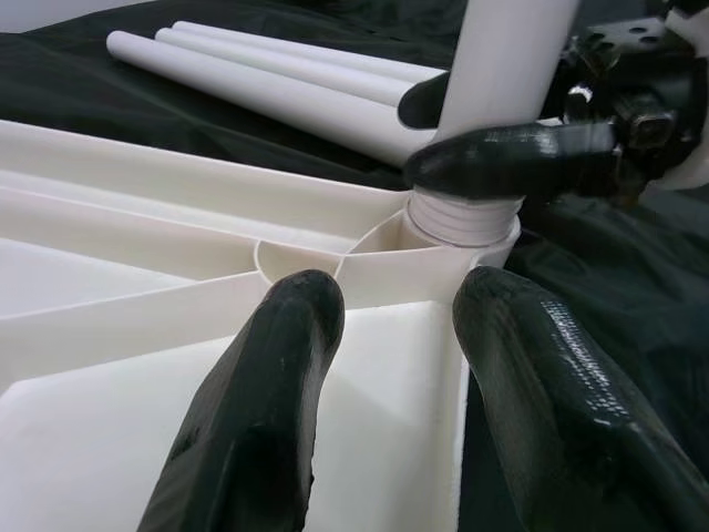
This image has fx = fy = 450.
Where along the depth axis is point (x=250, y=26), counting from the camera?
It's about 51 centimetres away.
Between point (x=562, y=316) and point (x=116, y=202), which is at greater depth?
Point (x=116, y=202) is the more distant one.
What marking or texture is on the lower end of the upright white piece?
Ridges like a screw thread
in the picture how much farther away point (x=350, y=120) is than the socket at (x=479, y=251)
9 centimetres more distance.
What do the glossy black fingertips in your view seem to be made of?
Rubber or soft plastic
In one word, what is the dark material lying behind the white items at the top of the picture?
Fabric
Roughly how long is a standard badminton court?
About 13.4 metres
